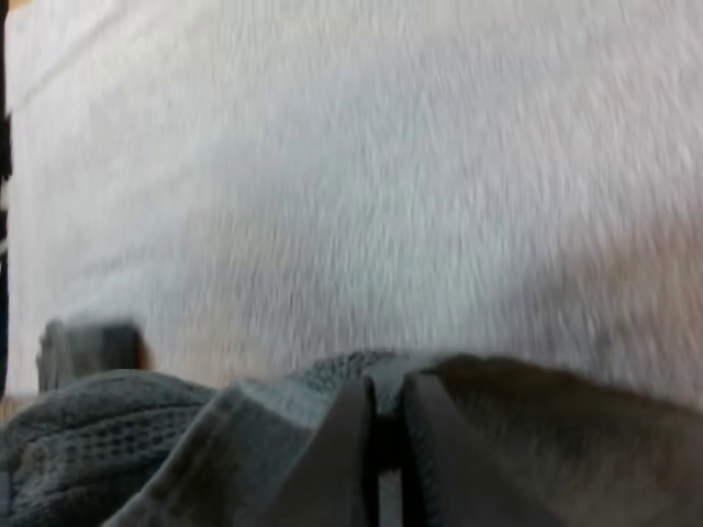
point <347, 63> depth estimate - 430 mm
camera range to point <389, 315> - 390 mm
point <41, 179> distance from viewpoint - 687 mm
